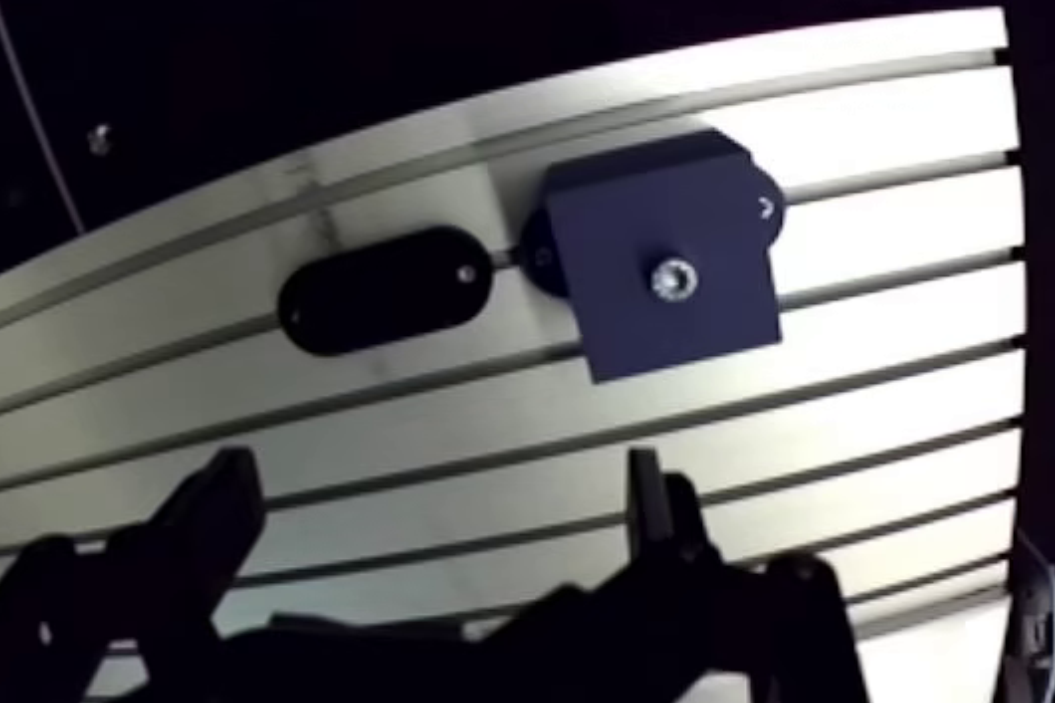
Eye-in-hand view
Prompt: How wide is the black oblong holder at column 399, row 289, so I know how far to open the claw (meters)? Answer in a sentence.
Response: It's about 0.043 m across.

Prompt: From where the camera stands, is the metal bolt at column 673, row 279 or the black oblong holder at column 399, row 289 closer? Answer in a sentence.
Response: The metal bolt is closer to the camera.

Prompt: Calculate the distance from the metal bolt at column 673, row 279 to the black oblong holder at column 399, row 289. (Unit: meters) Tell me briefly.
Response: Approximately 0.131 m.

